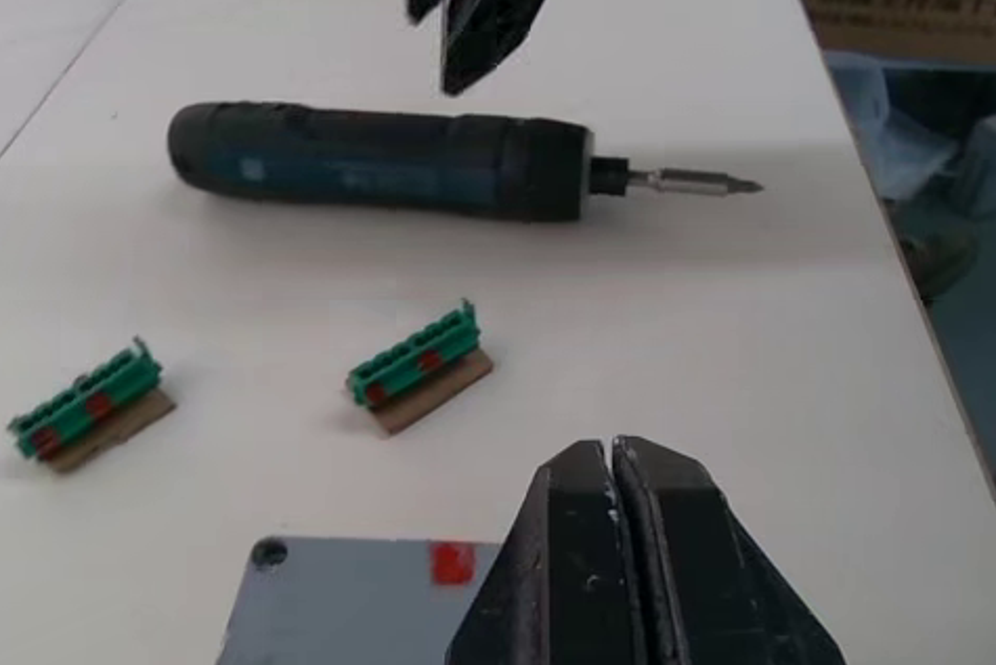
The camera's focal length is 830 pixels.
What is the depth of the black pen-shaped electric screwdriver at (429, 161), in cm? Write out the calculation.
Real span ≈ 23.5 cm
Edge pixels: (168, 141), (759, 187)
Apparent span = sqrt((759 - 168)^2 + (187 - 141)^2) = 593 px
Depth = focal length * real span / apparent span = 830 * 23.5 / 593 = 32.9 cm
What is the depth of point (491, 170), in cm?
30.3
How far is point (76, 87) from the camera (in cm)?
40.3
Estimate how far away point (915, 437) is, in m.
0.256
